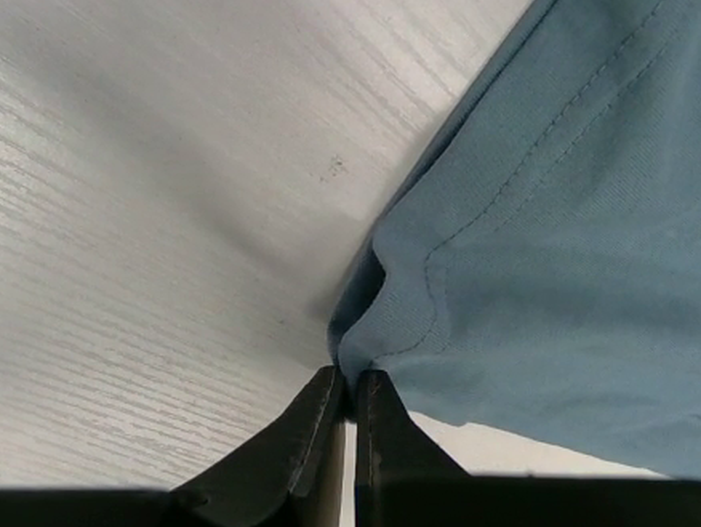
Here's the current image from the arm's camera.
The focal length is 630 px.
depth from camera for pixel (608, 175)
5.9 in
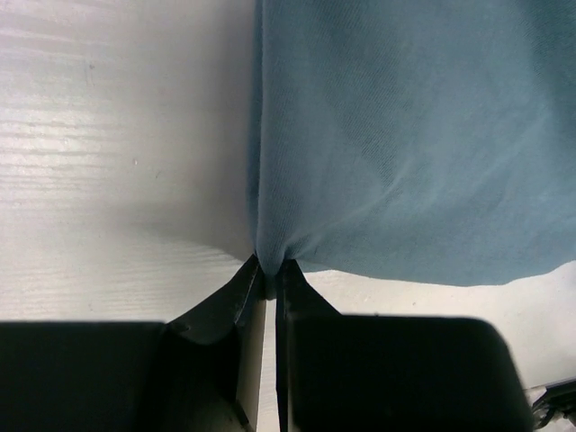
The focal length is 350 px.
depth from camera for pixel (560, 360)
14.3 in
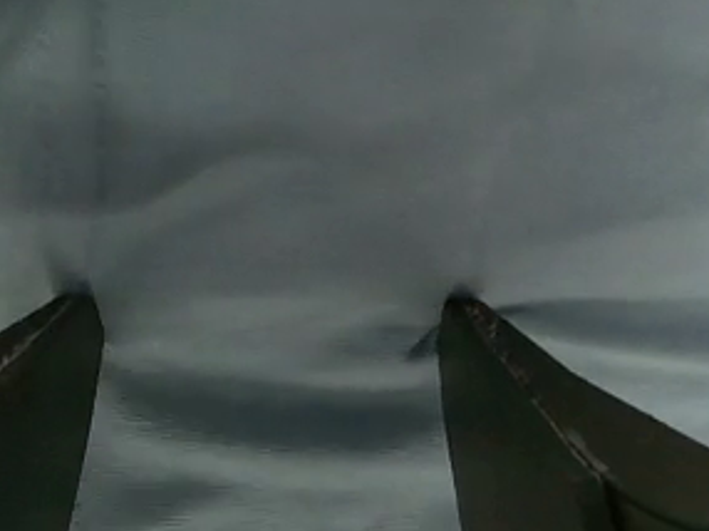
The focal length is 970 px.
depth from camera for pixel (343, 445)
6.3 in
